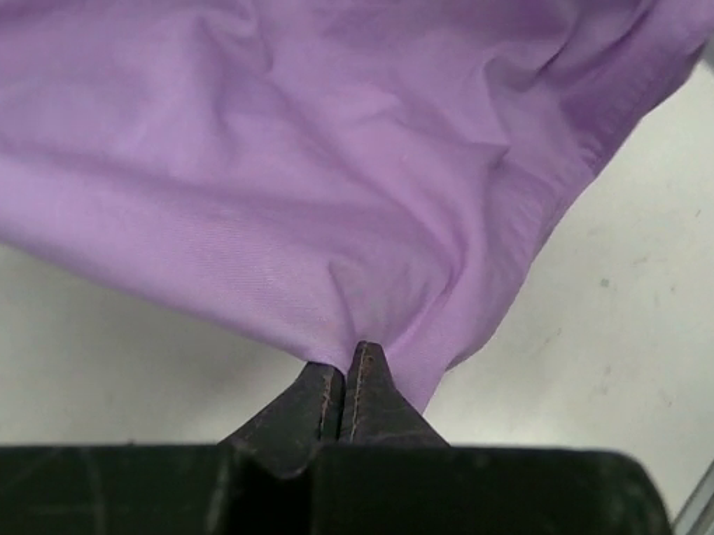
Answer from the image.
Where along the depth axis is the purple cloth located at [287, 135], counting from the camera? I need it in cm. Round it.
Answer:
Looks like 23 centimetres.
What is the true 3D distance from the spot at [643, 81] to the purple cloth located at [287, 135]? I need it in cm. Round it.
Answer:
Estimated: 15 centimetres.
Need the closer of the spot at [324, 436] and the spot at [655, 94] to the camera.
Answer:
The spot at [324, 436], by the look of it.
